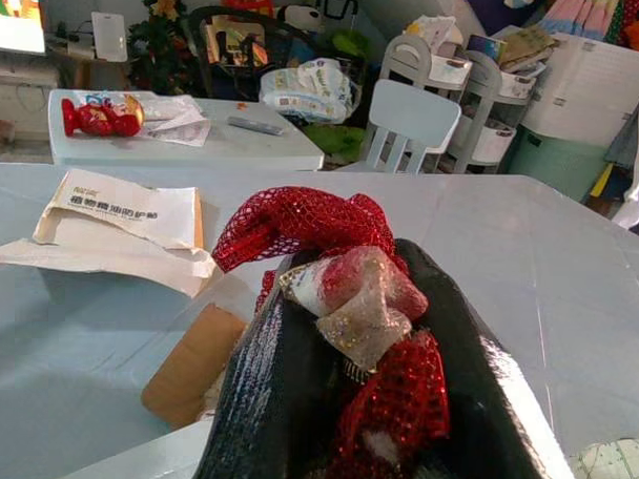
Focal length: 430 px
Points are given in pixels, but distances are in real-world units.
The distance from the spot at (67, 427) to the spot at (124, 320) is 6 cm.
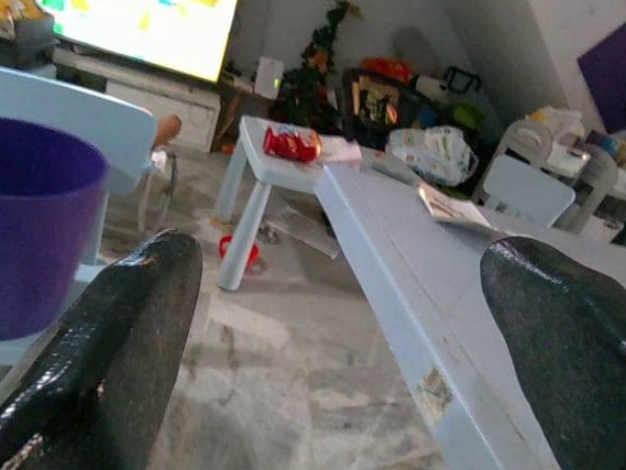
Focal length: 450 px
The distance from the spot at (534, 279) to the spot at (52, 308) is 87 cm.
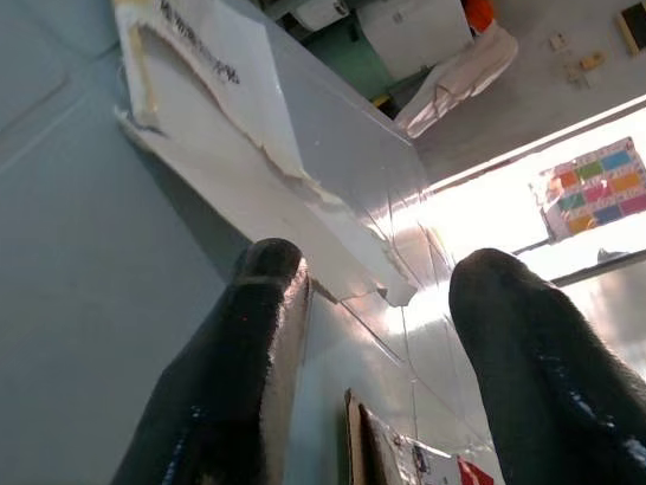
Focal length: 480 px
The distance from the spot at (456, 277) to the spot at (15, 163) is 9 cm.
